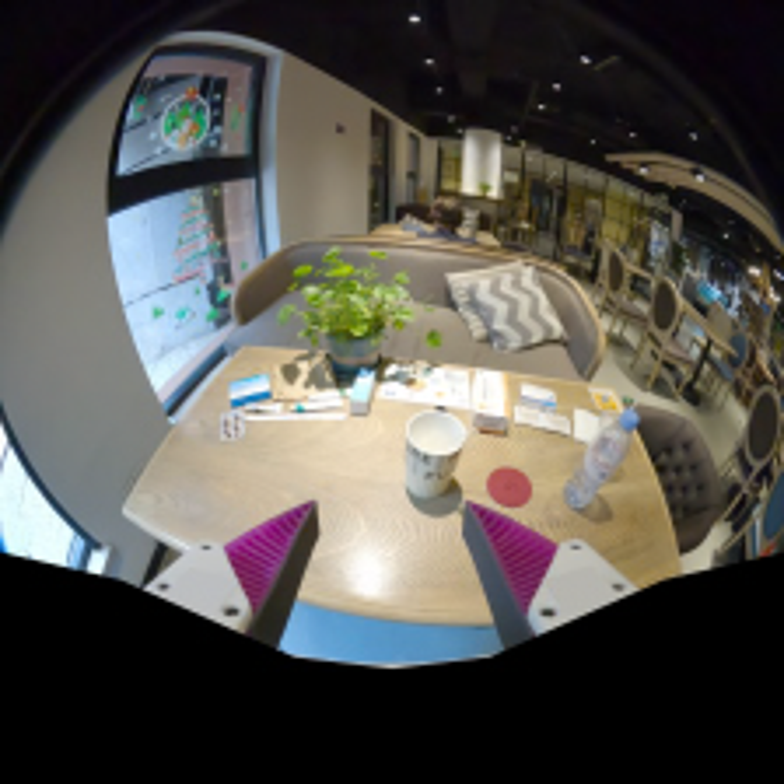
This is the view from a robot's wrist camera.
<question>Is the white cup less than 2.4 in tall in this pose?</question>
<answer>no</answer>
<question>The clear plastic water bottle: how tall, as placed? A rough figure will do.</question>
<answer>8 in</answer>
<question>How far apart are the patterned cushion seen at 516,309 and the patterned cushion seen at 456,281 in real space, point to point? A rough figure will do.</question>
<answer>14 in</answer>
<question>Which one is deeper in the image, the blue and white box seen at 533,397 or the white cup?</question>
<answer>the blue and white box</answer>
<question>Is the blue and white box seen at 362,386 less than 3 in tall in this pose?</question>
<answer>yes</answer>
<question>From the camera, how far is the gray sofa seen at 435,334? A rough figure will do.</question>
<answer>30 in</answer>
